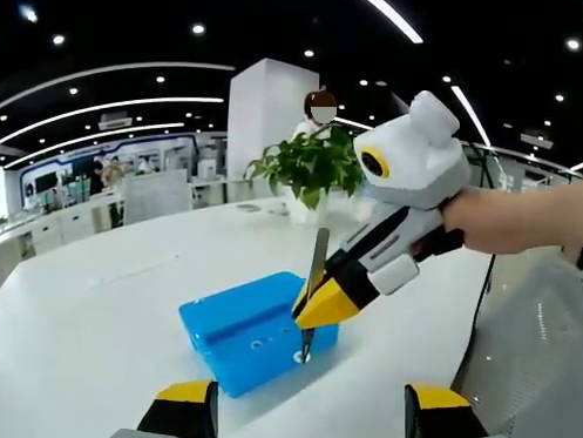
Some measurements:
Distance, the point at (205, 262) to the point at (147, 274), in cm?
Around 14.0 centimetres
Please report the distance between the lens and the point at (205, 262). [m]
Around 0.528 metres
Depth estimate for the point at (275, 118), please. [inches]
Around 120.7 inches
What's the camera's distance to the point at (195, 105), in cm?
Around 461.3 centimetres
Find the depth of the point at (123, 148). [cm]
Around 413.6 centimetres
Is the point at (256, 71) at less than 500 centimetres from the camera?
Yep
